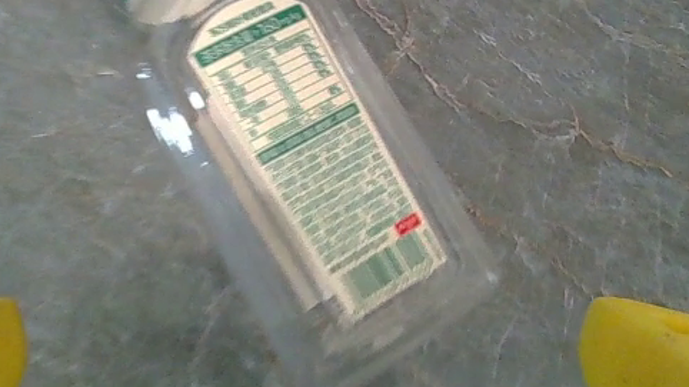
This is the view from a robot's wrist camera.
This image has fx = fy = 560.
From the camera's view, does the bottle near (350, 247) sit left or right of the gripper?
right

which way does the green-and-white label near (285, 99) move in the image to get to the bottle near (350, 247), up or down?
down

